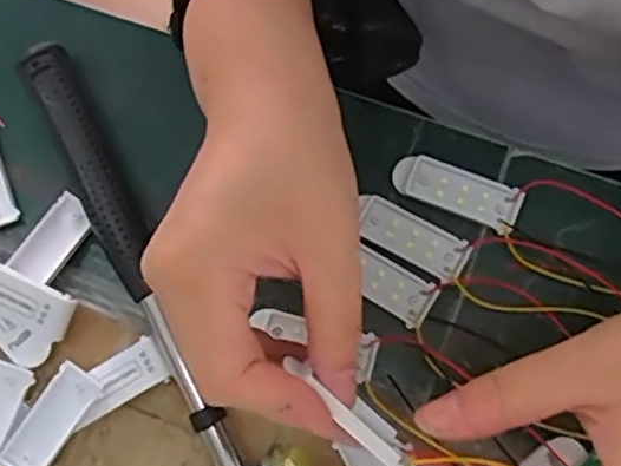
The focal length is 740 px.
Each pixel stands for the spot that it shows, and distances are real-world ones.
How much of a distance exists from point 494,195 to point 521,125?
0.097 metres

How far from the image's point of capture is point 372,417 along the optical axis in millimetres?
276

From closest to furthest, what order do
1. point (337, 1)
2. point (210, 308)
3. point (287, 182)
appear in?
point (210, 308)
point (287, 182)
point (337, 1)

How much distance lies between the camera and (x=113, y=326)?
0.337 meters

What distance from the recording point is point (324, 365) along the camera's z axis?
253 mm

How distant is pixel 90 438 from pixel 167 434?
3.4cm

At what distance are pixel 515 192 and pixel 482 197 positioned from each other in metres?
0.015

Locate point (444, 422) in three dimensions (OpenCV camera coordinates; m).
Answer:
(0.044, 0.062, 0.241)

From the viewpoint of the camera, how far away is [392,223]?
0.342m

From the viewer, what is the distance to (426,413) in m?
0.246

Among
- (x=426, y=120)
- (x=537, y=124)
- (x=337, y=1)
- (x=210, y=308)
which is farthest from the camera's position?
(x=537, y=124)

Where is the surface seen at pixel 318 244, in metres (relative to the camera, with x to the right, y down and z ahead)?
(0.003, 0.004, 0.253)

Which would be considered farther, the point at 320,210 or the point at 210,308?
the point at 320,210

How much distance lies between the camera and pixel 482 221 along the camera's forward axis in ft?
1.110

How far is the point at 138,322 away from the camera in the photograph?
1.109 ft

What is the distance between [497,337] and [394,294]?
5.0cm

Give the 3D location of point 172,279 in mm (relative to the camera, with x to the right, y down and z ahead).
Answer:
(-42, 14, 229)

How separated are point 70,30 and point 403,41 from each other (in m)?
0.166

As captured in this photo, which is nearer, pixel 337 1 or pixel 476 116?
pixel 337 1

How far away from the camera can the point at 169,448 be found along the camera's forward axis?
328 mm

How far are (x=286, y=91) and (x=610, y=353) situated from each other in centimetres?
13.9

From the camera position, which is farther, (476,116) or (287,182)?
(476,116)

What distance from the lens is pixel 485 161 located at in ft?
1.144
